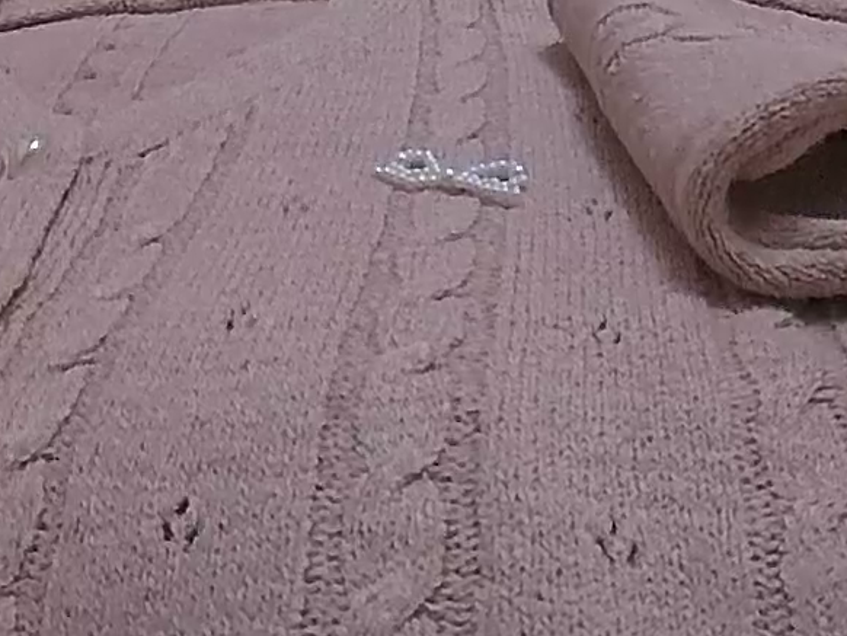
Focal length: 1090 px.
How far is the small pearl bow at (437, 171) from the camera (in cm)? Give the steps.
Physical size ≈ 3.4 cm
Endpoints: (379, 163), (525, 185)
Apparent size = sqrt((525 - 379)^2 + (185 - 163)^2) = 148 px
Depth = focal length * physical size / apparent size = 1090 * 3.4 / 148 = 25.0 cm
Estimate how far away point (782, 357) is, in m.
0.195
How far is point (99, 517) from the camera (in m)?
0.157
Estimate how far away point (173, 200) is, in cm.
22.8
